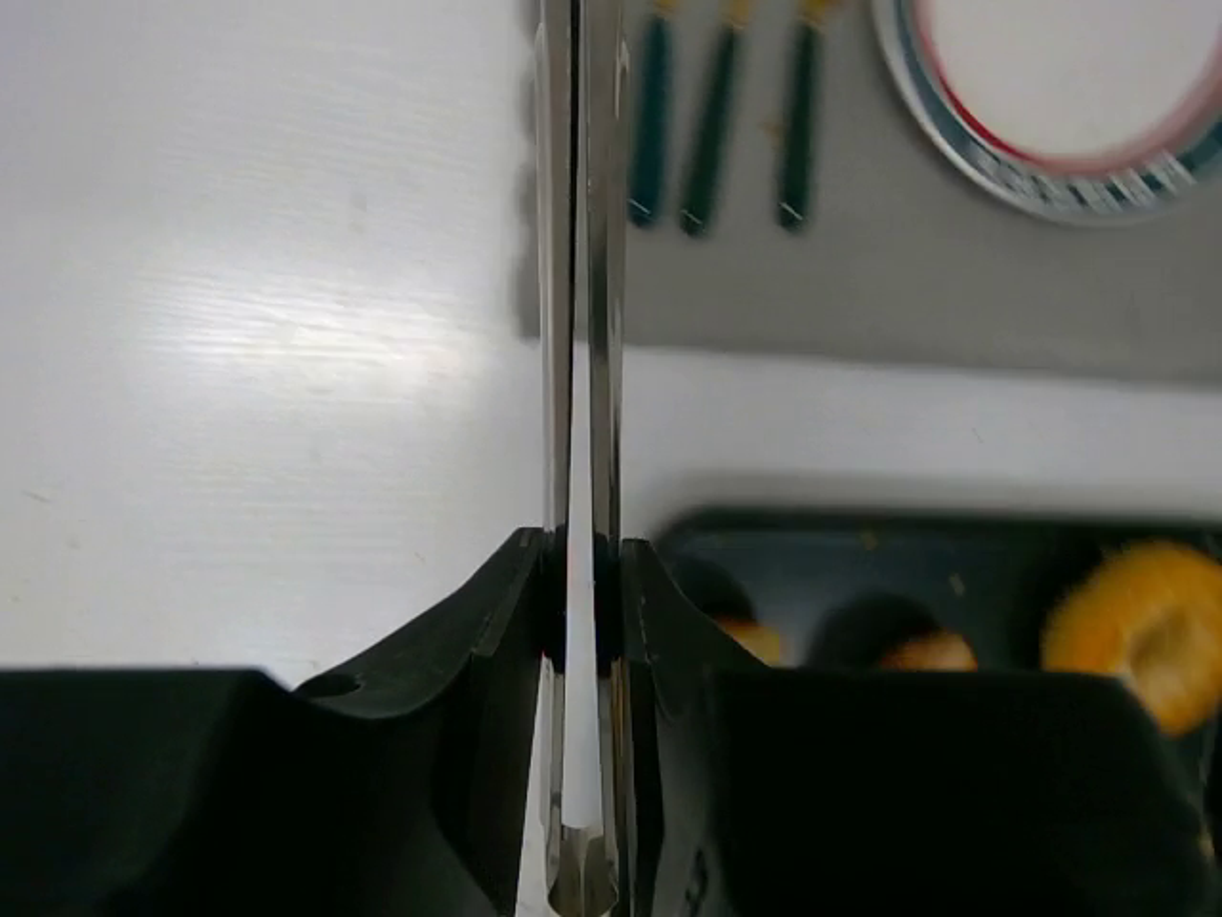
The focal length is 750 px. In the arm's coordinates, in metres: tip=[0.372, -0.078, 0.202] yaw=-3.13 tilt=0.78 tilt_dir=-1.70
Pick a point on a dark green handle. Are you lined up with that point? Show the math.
Dark green handle: at (715, 119)
Spot straight below the gripper: (542, 454)
Offset right in the picture ≈ 0.072 m
Offset up in the picture ≈ 0.142 m
Picture right, in the arm's axes = (cos(yaw), sin(yaw)) = (cos(-3.13), sin(-3.13)) = (-1.000, -0.012)
Picture up, in the arm's axes = (-sin(yaw), cos(yaw)) = (0.012, -1.000)
Move = offset right * picture right + offset up * picture up = 0.072 * (-1.000, -0.012) + 0.142 * (0.012, -1.000) = (-0.070, -0.143) m
Target = tip + move = (0.372, -0.078) + (-0.070, -0.143) = (0.302, -0.221) m
Distance to move = sqrt((-0.070)^2 + (-0.143)^2) = 0.159 m
Lined up (within 0.02 m)? 0.159 >= 0.02, so no
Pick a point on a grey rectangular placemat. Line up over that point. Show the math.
Grey rectangular placemat: at (919, 268)
Spot straight below the gripper: (542, 454)
Offset right in the picture ≈ 0.167 m
Offset up in the picture ≈ 0.084 m
Picture right, in the arm's axes = (cos(yaw), sin(yaw)) = (cos(-3.13), sin(-3.13)) = (-1.000, -0.012)
Picture up, in the arm's axes = (-sin(yaw), cos(yaw)) = (0.012, -1.000)
Move = offset right * picture right + offset up * picture up = 0.167 * (-1.000, -0.012) + 0.084 * (0.012, -1.000) = (-0.166, -0.086) m
Target = tip + move = (0.372, -0.078) + (-0.166, -0.086) = (0.206, -0.164) m
Distance to move = sqrt((-0.166)^2 + (-0.086)^2) = 0.187 m
Already lined up (within 0.02 m)? 0.187 >= 0.02, so no
